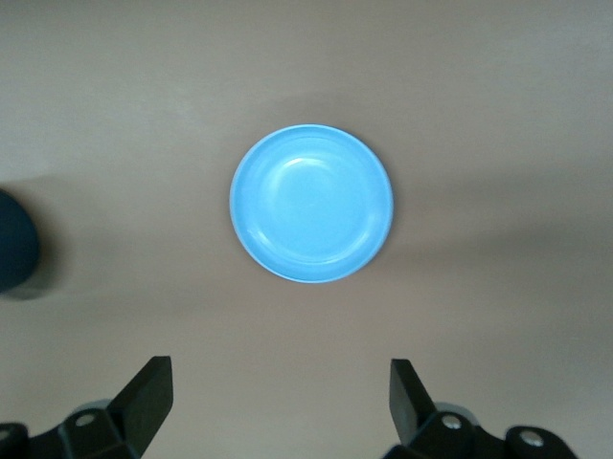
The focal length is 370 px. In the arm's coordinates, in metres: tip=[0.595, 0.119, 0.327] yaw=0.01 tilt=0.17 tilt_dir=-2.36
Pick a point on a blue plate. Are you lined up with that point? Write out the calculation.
Blue plate: pixel (311, 206)
Going straight down, the gripper lands at: (328, 220)
Offset right in the image ≈ -0.021 m
Offset up in the image ≈ 0.018 m
Image right, in the arm's axes = (cos(yaw), sin(yaw)) = (cos(0.01), sin(0.01)) = (1.000, 0.010)
Image up, in the arm's axes = (-sin(yaw), cos(yaw)) = (-0.010, 1.000)
Move = offset right × image right + offset up × image up = -0.021 × (1.000, 0.010) + 0.018 × (-0.010, 1.000) = (-0.021, 0.018) m
Target = tip + move = (0.595, 0.119) + (-0.021, 0.018) = (0.574, 0.137) m
Length of the move = √((-0.021)² + 0.018²) = 0.028 m
Lined up (within 0.02 m)? 0.028 ≥ 0.02, so no
